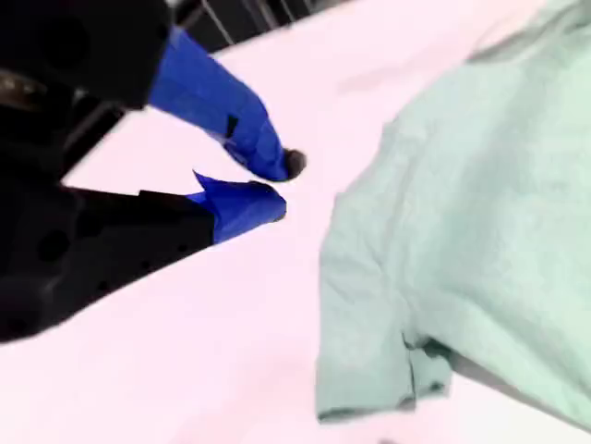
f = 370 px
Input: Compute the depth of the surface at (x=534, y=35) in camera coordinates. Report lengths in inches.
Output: Estimated at 9.6 in.
